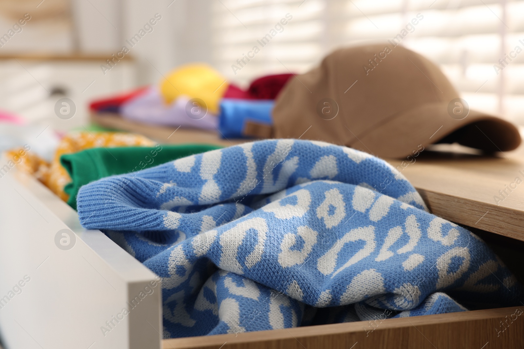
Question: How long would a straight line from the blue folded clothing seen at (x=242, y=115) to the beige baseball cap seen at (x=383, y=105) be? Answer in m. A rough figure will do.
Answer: 0.24

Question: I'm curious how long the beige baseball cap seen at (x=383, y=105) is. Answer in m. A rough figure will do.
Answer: 0.26

